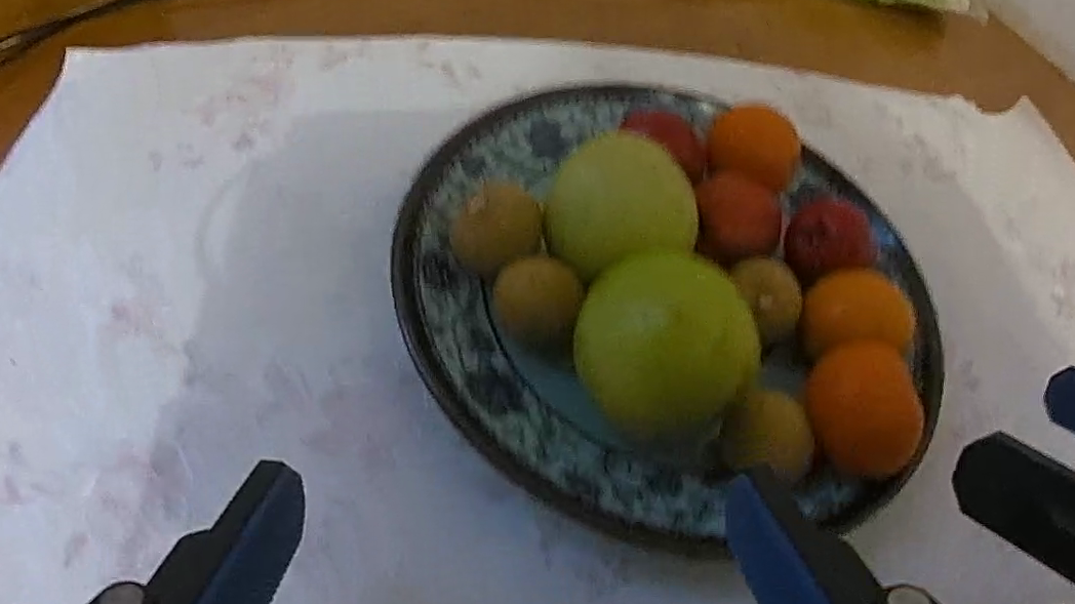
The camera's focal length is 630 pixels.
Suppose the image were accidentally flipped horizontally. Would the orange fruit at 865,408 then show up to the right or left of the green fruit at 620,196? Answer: left
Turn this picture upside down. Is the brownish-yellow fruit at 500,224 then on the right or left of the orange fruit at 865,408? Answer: right
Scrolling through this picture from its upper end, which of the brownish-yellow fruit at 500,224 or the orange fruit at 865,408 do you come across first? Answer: the brownish-yellow fruit
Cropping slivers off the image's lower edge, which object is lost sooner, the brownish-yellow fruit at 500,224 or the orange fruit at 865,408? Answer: the orange fruit
